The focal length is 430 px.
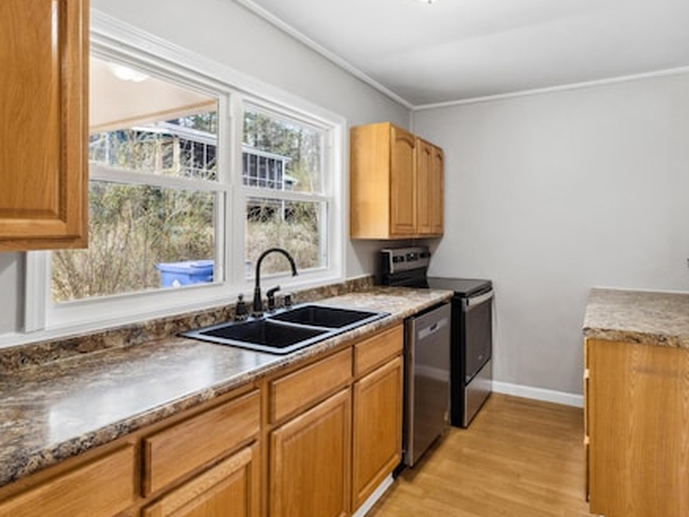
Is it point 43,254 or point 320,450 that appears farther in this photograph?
point 320,450

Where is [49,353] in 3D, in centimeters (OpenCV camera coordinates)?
(-94, 30, 146)

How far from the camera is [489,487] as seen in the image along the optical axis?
93.0 inches

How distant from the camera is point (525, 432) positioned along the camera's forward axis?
2957 mm

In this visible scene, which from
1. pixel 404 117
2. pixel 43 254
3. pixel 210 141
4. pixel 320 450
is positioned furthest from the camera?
pixel 404 117

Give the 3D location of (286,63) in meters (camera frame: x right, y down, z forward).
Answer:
(-0.33, -1.12, 2.43)

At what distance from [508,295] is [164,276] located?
2.72 meters

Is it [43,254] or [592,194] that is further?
[592,194]

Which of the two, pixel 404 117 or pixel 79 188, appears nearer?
pixel 79 188

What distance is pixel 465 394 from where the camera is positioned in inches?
119

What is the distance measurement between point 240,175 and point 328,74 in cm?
109

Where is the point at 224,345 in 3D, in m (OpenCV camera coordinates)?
(-0.45, 0.32, 1.69)

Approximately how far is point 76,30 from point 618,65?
321 centimetres

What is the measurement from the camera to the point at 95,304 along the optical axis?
1650mm

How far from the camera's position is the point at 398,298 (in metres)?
2.75

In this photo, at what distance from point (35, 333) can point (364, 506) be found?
5.37 ft

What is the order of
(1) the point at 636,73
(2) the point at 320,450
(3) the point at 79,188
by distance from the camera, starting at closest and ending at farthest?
(3) the point at 79,188 < (2) the point at 320,450 < (1) the point at 636,73

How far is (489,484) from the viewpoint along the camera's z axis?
94.0 inches

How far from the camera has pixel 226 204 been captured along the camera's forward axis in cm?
217

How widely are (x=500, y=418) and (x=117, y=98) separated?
310cm

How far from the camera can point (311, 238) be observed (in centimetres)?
290

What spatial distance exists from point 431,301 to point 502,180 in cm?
156

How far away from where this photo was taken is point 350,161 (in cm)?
309
